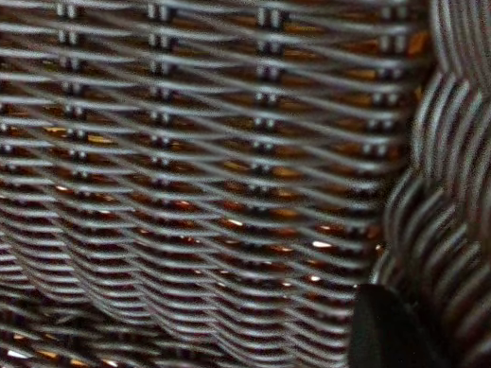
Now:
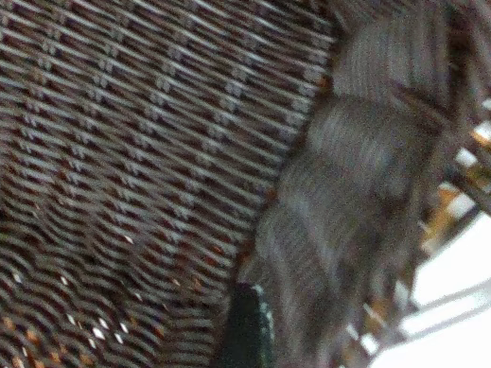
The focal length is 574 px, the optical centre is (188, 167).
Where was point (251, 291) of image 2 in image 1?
on the gripper
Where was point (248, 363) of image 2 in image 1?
on the gripper
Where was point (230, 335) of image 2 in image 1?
on the gripper
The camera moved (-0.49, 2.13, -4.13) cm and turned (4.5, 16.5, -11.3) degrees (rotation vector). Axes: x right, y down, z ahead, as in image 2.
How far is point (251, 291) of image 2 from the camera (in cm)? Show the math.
In image 1: it moves with the camera, so can't triangulate
Depth ≈ 11.9 cm
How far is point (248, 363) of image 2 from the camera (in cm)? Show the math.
In image 1: it moves with the camera, so can't triangulate
Depth ≈ 9.1 cm
